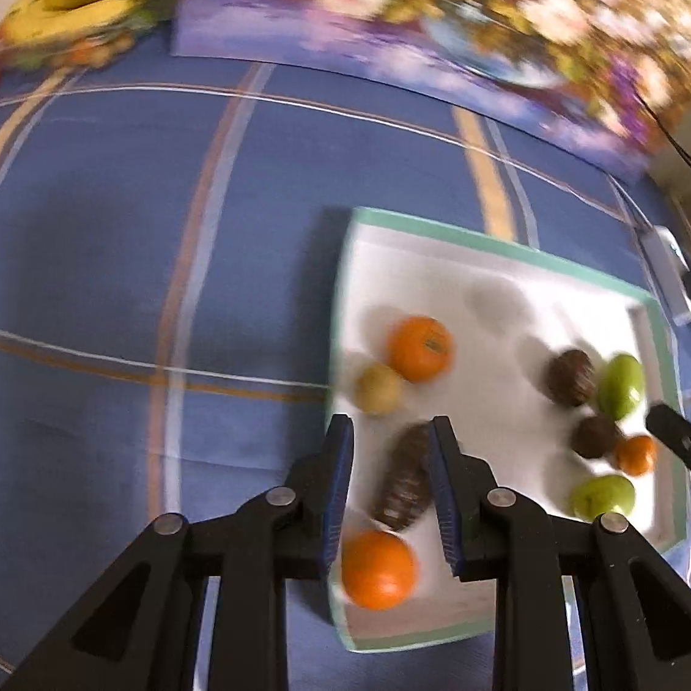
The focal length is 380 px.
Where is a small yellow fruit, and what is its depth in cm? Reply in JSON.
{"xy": [378, 389], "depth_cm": 17.6}
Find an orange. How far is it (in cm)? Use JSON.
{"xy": [380, 569], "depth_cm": 13.4}
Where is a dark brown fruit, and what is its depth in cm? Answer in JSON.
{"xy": [405, 477], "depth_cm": 15.8}
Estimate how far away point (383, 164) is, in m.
0.261
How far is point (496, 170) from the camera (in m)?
0.304
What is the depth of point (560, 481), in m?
0.213
